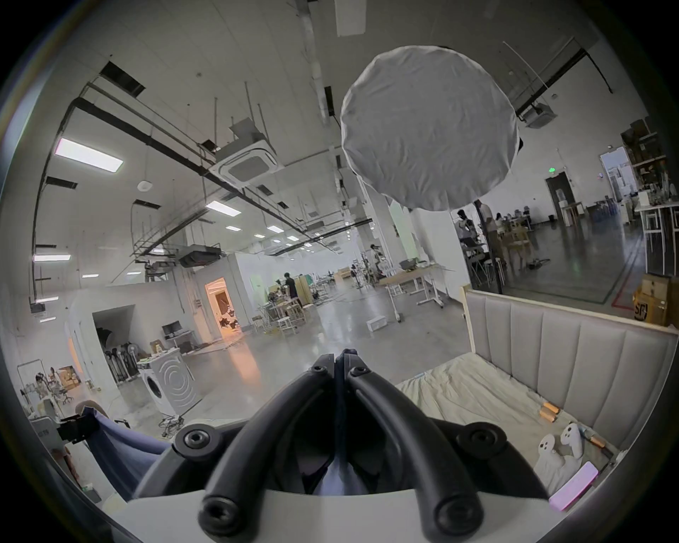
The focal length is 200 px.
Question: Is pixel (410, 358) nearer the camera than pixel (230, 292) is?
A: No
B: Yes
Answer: B

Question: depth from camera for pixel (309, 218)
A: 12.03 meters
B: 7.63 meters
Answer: B

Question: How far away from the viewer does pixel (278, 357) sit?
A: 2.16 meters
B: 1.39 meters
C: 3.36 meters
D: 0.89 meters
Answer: C

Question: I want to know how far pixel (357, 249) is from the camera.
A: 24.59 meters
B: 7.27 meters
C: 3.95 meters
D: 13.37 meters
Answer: B

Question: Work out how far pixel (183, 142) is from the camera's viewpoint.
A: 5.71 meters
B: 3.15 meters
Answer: B

